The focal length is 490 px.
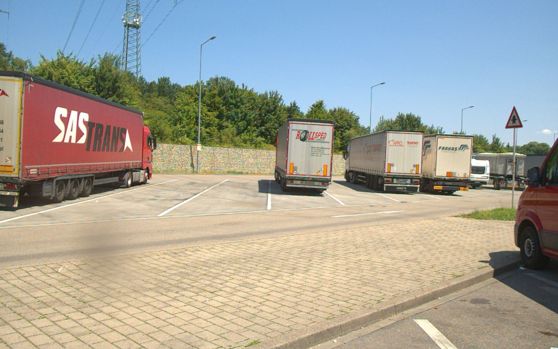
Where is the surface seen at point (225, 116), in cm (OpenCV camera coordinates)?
(-618, -642, 5638)

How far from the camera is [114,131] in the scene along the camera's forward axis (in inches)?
904

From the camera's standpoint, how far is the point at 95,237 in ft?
34.4

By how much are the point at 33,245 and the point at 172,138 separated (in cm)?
4137

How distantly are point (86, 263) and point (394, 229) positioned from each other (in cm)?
737

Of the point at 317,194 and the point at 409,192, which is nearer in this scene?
the point at 317,194

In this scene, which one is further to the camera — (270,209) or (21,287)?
(270,209)

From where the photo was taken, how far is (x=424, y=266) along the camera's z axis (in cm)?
745

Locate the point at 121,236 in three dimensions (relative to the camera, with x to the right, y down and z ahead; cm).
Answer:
(-342, 128, 1058)

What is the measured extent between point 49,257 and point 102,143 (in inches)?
567

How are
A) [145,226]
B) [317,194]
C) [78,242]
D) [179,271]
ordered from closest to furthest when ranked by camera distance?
[179,271], [78,242], [145,226], [317,194]

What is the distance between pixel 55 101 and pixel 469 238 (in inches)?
546

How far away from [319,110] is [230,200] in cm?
4925

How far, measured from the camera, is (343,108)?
75.1 meters

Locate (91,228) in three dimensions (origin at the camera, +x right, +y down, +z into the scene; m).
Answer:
(-4.59, 1.27, 11.94)

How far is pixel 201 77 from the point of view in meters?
47.9

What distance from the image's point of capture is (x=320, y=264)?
729 cm

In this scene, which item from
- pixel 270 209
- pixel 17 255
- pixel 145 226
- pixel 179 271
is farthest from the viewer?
pixel 270 209

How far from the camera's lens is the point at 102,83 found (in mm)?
44542

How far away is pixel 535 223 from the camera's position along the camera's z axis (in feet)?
26.9

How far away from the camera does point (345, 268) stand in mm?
7144

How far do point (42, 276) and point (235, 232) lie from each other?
18.5 ft

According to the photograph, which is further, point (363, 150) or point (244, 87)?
point (244, 87)
